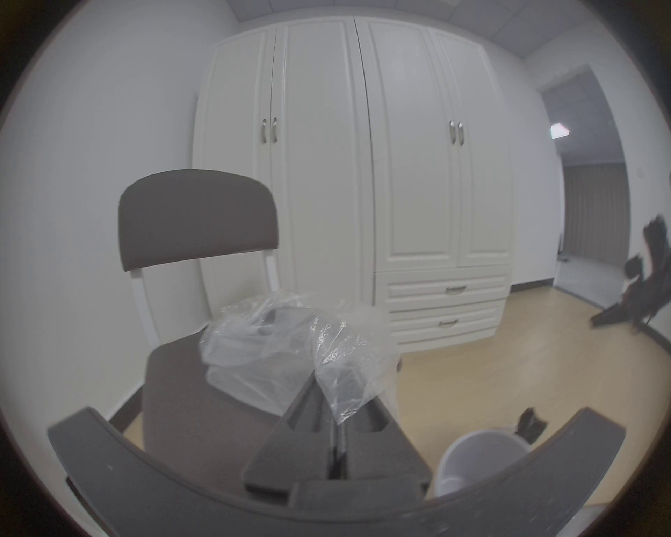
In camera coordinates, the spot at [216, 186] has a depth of 35.3 cm.
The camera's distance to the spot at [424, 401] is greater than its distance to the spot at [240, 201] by 15.6 cm.
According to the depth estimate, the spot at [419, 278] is 73.8 cm from the camera.
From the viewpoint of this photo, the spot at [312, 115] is 58.2 cm away.
